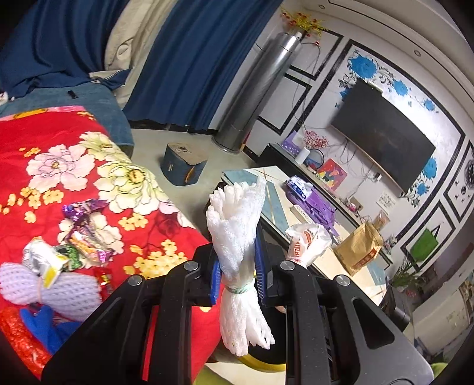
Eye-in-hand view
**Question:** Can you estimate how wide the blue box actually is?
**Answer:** 32.6 centimeters

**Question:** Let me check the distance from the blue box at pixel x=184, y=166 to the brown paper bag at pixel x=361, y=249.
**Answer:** Straight line: 119.5 centimeters.

